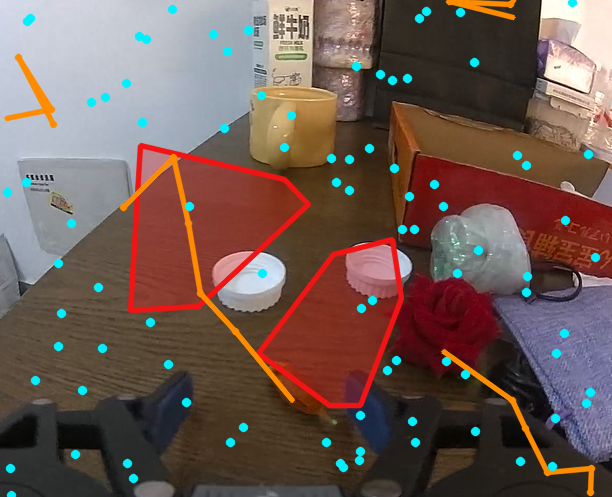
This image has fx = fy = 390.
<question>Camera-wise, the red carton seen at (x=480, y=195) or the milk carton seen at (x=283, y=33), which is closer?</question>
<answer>the red carton</answer>
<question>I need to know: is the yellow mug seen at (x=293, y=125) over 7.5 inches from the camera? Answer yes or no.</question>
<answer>yes</answer>
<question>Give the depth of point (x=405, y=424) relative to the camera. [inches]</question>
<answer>3.3 inches</answer>
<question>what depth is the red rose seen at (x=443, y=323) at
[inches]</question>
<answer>7.0 inches</answer>
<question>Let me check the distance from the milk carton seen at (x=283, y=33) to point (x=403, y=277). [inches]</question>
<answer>17.5 inches</answer>
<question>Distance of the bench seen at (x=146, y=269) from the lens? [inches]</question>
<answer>9.6 inches</answer>
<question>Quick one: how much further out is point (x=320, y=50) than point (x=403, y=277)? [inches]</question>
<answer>12.8 inches</answer>
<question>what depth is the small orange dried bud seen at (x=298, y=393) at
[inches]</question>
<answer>6.3 inches</answer>
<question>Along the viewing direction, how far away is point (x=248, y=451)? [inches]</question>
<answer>5.7 inches</answer>
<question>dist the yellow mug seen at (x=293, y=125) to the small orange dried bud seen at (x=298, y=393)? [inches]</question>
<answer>10.6 inches</answer>
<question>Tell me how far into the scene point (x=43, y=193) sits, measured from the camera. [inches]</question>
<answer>38.0 inches</answer>
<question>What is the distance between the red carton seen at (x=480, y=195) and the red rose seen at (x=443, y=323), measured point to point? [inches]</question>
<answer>4.8 inches</answer>
